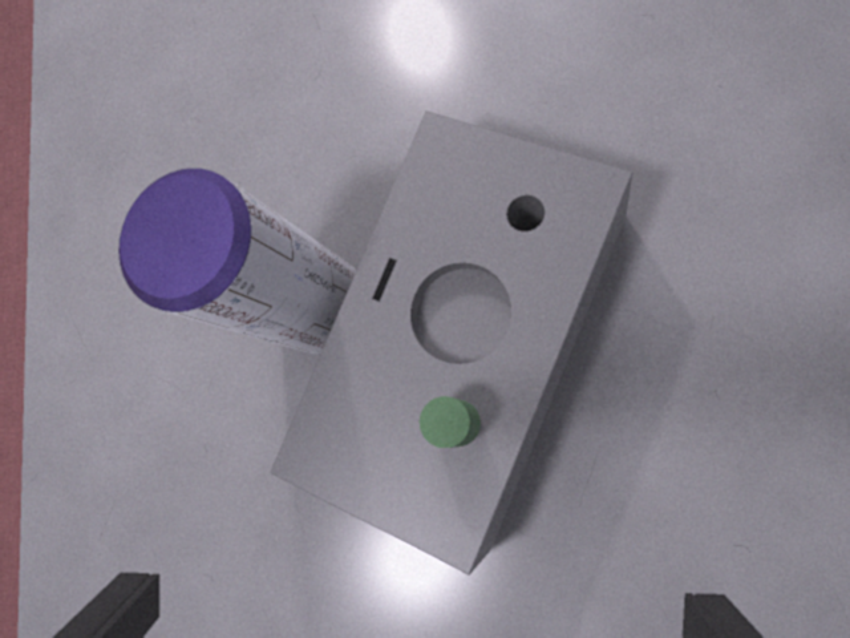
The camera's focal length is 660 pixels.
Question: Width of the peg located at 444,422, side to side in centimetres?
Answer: 1.9 centimetres

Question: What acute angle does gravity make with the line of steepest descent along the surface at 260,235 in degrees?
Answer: 0°

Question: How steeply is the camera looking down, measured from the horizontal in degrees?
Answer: 73°

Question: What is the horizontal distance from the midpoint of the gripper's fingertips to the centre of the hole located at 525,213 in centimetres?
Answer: 12.6 centimetres

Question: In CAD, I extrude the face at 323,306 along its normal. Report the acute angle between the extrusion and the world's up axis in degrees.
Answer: 90°

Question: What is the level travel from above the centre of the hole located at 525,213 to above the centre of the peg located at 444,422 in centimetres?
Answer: 9.3 centimetres

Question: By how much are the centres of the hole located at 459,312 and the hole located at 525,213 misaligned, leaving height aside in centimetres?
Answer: 5.1 centimetres

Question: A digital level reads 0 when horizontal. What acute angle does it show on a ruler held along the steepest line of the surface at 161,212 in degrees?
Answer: 0°

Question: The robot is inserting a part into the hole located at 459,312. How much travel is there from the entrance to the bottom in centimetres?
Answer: 1.1 centimetres

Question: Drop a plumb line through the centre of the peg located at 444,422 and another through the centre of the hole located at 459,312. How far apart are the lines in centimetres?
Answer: 4.6 centimetres

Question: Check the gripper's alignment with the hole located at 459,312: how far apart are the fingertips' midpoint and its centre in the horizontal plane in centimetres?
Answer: 8.6 centimetres

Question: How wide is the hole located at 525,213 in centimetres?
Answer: 1.6 centimetres

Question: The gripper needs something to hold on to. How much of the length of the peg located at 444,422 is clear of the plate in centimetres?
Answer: 2.6 centimetres

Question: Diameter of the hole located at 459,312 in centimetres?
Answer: 4.4 centimetres

